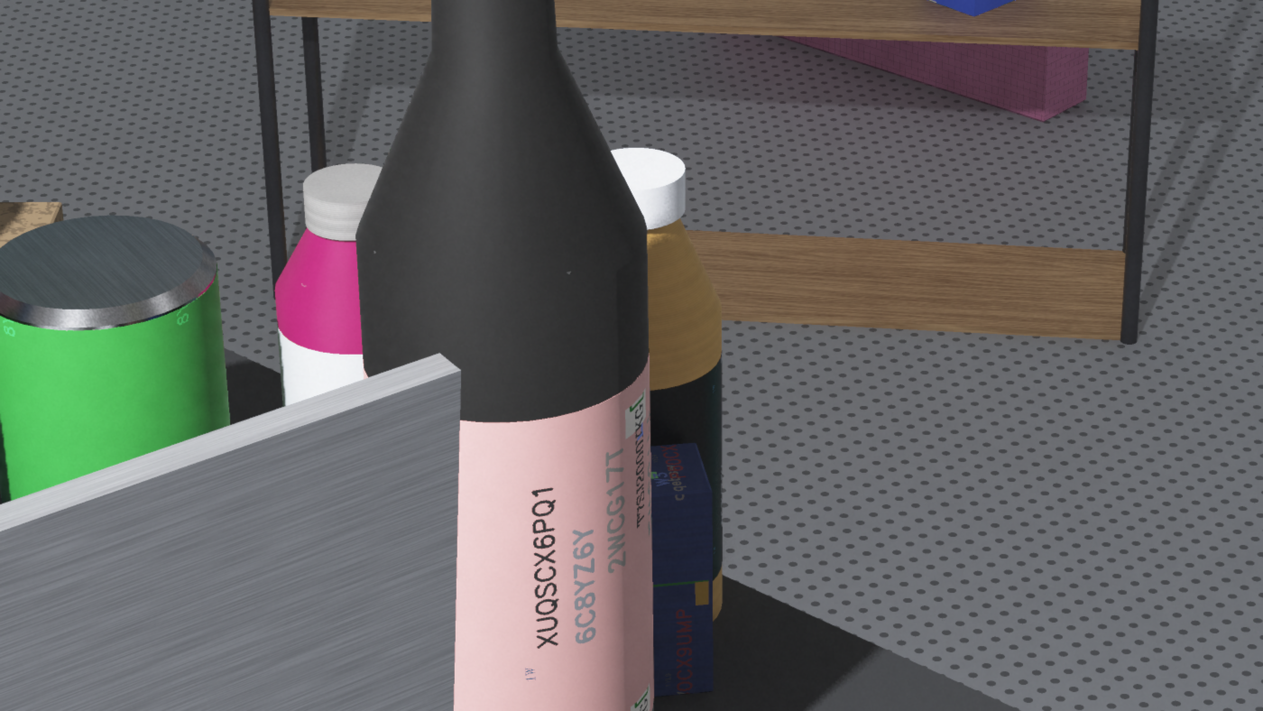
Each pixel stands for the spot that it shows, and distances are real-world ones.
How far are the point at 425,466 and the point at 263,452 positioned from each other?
45 millimetres

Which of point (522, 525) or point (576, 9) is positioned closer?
point (522, 525)

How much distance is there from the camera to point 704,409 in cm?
100.1

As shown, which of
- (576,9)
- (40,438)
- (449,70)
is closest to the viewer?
(449,70)

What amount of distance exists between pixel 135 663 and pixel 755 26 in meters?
2.309

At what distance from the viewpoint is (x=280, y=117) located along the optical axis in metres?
3.546

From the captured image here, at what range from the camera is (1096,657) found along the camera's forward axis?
8.513 feet

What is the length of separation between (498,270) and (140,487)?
0.559 feet

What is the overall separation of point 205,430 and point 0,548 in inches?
14.42

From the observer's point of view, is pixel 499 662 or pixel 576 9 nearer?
pixel 499 662

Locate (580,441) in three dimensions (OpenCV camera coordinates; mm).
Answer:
(-13, 22, 856)

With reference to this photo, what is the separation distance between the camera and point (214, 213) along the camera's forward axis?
10.948 ft

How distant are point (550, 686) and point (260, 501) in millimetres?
200

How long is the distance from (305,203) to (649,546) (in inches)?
8.28

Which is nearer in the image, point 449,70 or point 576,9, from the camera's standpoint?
point 449,70

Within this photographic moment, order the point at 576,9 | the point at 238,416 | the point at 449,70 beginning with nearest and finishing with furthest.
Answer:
the point at 449,70
the point at 238,416
the point at 576,9

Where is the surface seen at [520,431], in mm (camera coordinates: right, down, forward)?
(-28, 20, 849)

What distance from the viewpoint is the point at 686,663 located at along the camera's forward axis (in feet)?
3.278

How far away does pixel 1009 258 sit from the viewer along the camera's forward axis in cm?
320.5

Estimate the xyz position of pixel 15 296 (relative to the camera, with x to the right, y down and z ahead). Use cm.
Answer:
(-18.6, -1.8, 100.4)

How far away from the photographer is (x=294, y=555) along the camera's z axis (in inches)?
28.24

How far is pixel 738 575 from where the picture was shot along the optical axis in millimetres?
2711

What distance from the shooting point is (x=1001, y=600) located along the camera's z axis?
2670 millimetres
